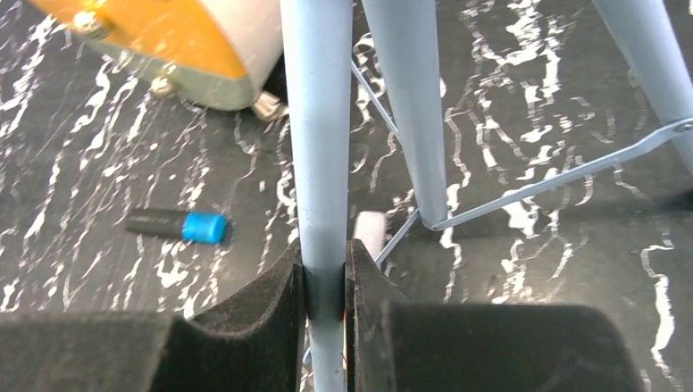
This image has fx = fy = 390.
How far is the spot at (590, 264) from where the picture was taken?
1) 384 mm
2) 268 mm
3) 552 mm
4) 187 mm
2
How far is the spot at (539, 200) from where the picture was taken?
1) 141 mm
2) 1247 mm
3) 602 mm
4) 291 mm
4
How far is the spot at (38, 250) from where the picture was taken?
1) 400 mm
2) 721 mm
1
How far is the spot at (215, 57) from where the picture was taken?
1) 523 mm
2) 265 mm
2
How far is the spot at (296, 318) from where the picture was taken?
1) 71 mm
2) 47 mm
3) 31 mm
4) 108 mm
4
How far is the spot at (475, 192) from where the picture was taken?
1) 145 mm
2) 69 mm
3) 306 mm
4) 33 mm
3
